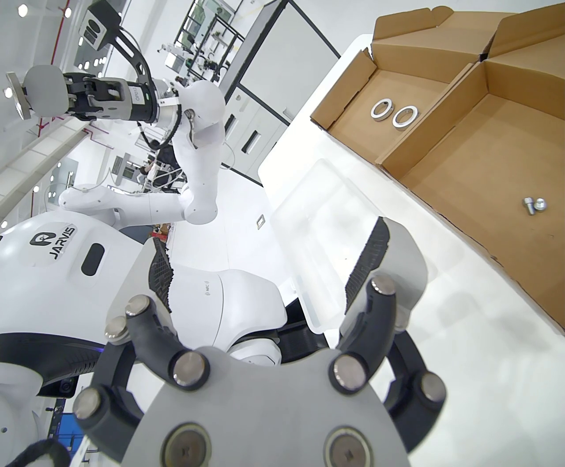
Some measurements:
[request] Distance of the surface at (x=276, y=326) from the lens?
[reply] about 535 millimetres
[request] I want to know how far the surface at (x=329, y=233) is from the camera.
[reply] about 494 millimetres
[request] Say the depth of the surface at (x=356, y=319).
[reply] about 71 millimetres
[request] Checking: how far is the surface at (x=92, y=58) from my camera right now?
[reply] about 4740 millimetres
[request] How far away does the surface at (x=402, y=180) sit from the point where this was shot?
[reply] about 388 millimetres
